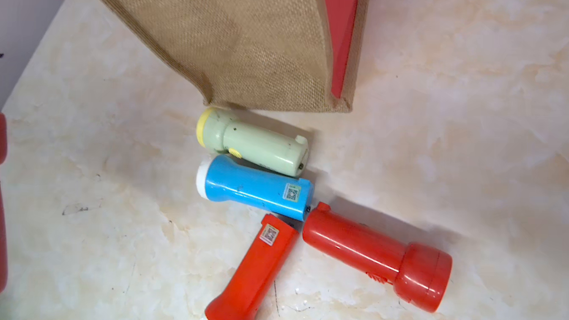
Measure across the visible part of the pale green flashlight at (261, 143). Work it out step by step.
Real size ~ 12.5 cm
Edges: (197, 123), (307, 158)
Size in the image = sqrt((307 - 197)**2 + (158 - 123)**2) = 115 px
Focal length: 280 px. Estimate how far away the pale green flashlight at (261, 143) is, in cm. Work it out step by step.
Depth = focal length * real size / size in the image = 280 * 12.5 / 115 = 30.4 cm
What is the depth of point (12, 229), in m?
0.421
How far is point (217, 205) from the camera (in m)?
0.330
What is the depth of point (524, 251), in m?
0.236
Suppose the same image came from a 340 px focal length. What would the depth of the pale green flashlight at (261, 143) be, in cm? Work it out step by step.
Depth = focal length * real size / size in the image = 340 * 12.5 / 115 = 37.0 cm
